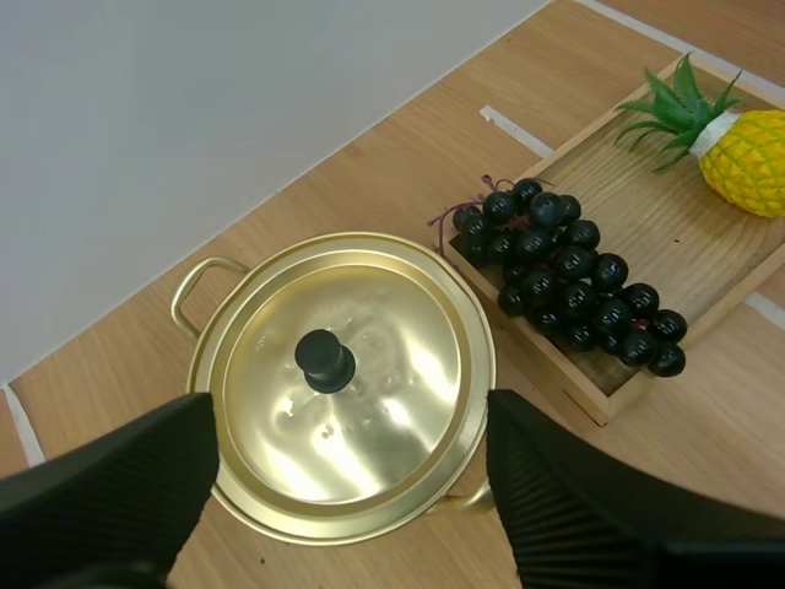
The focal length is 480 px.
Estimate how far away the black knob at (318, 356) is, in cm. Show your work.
Actual size ≈ 3.4 cm
Endpoints: (301, 339), (347, 385)
Apparent size = √((347 - 301)² + (385 - 339)²) = 65 px
Distance from the camera = focal length · actual size / apparent size = 480 · 3.4 / 65 = 25.1 cm
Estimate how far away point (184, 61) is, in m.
0.30
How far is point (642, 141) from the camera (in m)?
0.37
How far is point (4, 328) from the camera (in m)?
0.34
